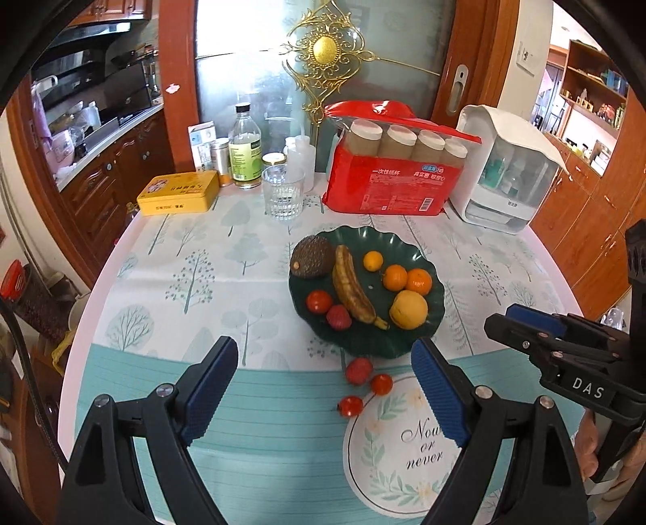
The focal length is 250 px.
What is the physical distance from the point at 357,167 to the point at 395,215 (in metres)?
0.165

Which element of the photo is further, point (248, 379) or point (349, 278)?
point (349, 278)

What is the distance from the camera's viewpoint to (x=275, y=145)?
576 mm

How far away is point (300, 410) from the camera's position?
262 mm

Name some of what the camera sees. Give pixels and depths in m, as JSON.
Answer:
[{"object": "avocado", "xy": [311, 256], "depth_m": 0.333}, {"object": "tomato", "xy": [319, 301], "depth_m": 0.324}, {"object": "white appliance", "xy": [509, 169], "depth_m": 0.425}, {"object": "spotted banana", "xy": [350, 286], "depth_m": 0.333}, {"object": "red lychee-like fruit", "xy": [338, 318], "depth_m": 0.311}, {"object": "yellow fruit", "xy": [408, 309], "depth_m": 0.312}]

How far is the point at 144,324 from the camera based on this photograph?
30.1 centimetres

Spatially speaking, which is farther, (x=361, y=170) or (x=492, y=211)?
(x=492, y=211)

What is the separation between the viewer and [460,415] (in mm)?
62

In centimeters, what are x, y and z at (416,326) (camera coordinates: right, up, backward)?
(13.0, -7.3, -31.8)

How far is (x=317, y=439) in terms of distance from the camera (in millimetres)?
241

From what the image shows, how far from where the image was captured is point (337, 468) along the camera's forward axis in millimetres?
218

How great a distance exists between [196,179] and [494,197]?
0.677m

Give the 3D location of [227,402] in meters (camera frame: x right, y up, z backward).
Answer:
(-0.114, -0.156, -0.256)

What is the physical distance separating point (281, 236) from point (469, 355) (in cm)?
37.9

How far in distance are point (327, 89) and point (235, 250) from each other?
433mm

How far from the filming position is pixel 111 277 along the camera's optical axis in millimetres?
344

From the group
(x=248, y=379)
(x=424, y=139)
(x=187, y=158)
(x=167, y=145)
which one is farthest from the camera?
(x=167, y=145)

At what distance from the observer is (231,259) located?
1.310 feet
